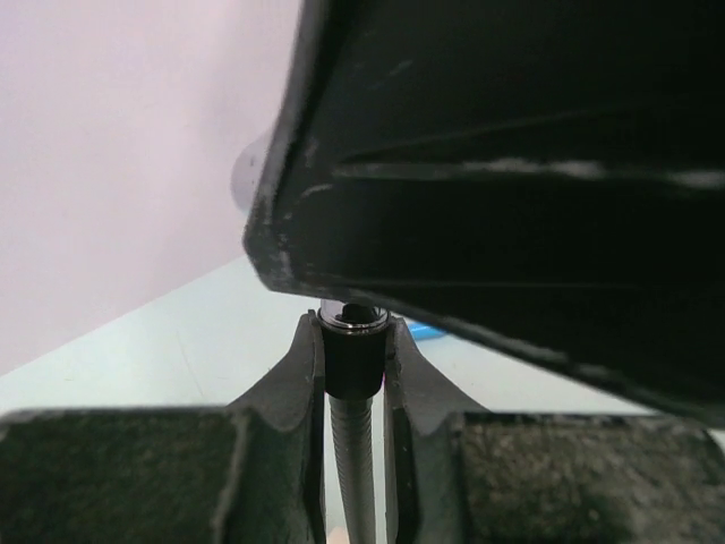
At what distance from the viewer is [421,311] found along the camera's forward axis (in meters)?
0.068

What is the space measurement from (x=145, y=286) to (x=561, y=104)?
0.701m

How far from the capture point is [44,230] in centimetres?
54.7

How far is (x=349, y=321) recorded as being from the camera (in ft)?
0.413

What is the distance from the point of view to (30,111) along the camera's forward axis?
0.481 meters

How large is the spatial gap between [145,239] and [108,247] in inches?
1.88

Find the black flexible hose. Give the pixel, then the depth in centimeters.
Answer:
(354,476), 15.6 centimeters

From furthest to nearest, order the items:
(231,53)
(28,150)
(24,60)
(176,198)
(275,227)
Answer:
(176,198)
(231,53)
(28,150)
(24,60)
(275,227)

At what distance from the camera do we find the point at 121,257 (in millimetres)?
615

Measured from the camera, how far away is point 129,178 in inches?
22.43

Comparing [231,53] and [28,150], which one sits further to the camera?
[231,53]

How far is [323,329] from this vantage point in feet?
0.418

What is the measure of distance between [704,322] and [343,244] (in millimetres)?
48

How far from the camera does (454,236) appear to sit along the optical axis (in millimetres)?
62

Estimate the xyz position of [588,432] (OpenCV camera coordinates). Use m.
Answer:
(0.018, 0.013, 0.036)

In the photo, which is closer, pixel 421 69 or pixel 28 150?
pixel 421 69

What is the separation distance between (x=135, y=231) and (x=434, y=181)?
0.641 meters

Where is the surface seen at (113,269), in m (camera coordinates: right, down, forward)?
(-0.355, -0.009, 0.618)
